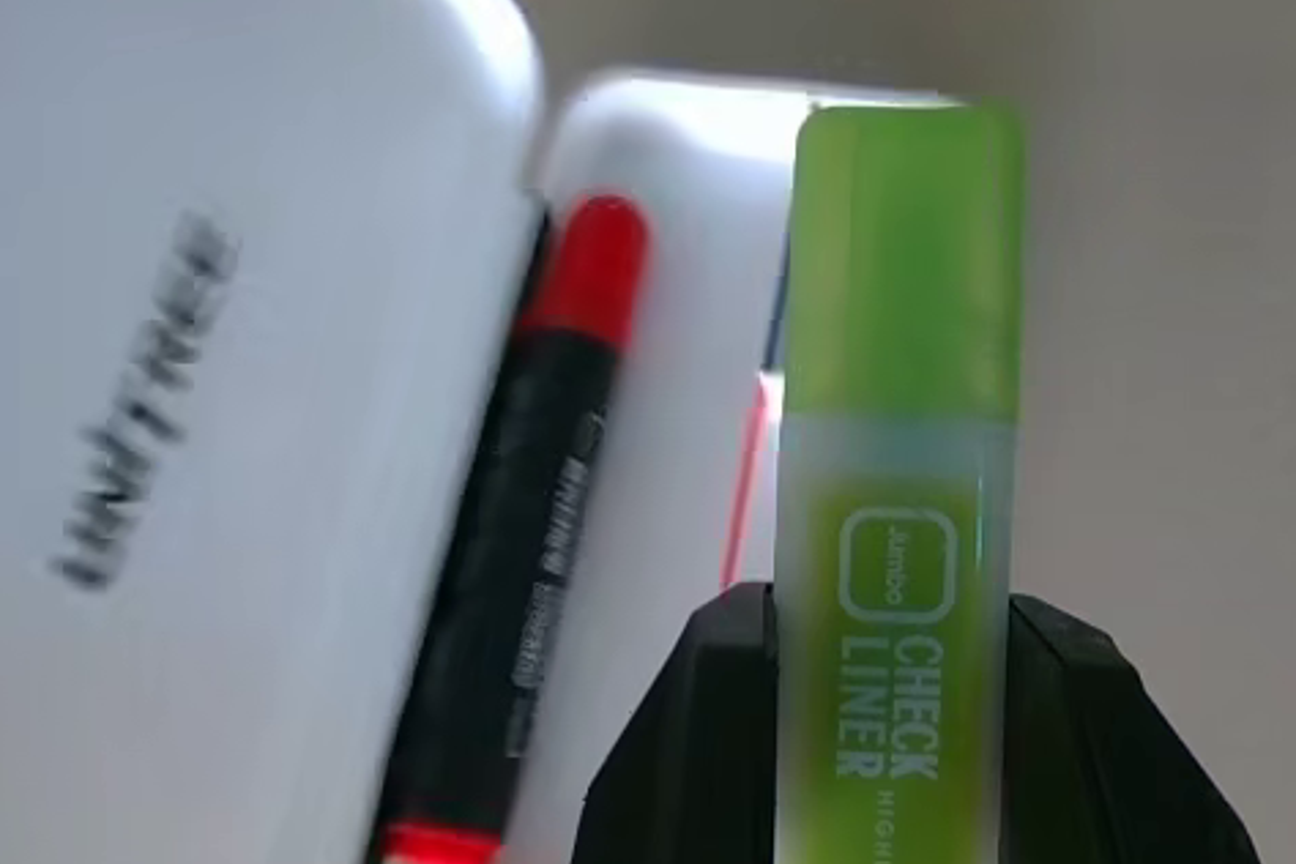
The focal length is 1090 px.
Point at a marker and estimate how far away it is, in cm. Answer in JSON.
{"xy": [512, 570], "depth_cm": 17.8}
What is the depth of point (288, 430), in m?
0.164
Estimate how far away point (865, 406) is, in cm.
10.9
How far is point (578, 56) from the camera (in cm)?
23.6
